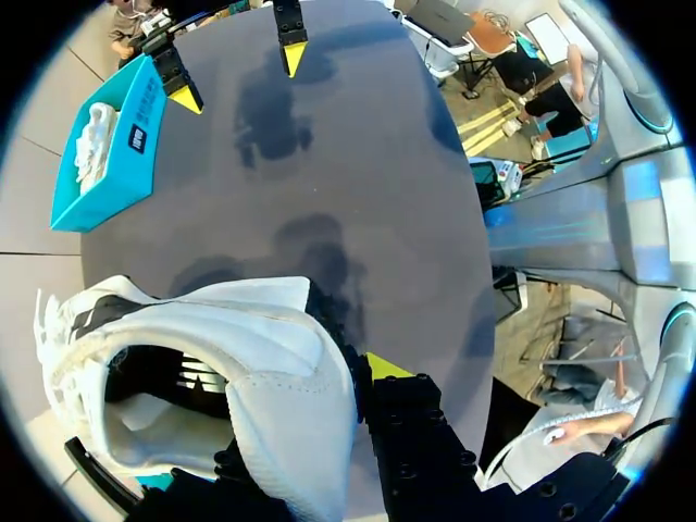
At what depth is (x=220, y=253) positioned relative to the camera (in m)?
0.34

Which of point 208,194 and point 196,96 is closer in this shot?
point 196,96

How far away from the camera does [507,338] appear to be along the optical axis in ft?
4.14

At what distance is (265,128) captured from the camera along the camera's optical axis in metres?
0.35

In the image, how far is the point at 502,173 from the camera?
83.8 centimetres

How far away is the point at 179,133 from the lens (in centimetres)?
32.5

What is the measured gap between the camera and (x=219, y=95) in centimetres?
33.2

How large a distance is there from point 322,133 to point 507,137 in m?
1.78

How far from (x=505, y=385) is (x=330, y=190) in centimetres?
92.3

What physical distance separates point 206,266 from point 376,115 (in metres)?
0.41

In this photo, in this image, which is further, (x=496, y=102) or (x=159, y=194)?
(x=496, y=102)

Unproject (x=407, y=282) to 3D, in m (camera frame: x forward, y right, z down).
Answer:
(0.378, 0.103, 0.027)

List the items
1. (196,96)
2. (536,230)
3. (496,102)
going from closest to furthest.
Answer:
(196,96) → (536,230) → (496,102)

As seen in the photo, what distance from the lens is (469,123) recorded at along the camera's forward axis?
1229 millimetres

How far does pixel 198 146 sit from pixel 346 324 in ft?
1.43

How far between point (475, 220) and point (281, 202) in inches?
14.19

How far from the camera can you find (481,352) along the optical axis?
1.308 ft

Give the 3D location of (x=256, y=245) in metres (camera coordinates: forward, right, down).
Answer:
(0.350, -0.145, -0.034)

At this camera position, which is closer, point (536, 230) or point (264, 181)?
point (264, 181)

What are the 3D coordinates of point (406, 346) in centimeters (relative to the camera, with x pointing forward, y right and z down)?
(38.0, 10.6, 14.1)

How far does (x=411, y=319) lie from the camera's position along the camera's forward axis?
0.38m

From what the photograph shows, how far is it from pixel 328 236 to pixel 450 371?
1.148ft

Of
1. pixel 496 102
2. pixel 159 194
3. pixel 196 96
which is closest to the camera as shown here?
pixel 196 96
